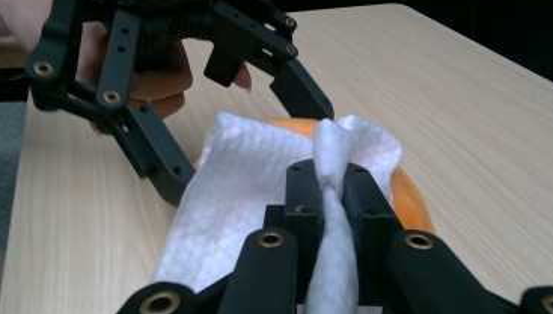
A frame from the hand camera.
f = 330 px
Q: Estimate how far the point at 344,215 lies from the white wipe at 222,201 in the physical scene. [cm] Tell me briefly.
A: approx 4.2 centimetres
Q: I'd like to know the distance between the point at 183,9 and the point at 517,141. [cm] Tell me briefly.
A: Close to 33.7 centimetres.
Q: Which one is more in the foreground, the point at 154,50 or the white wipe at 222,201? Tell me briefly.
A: Pretty sure it's the white wipe at 222,201.
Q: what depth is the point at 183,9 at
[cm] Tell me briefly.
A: I'd say 17.2 centimetres.
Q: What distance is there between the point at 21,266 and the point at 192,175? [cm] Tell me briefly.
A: That's roughly 17.3 centimetres.
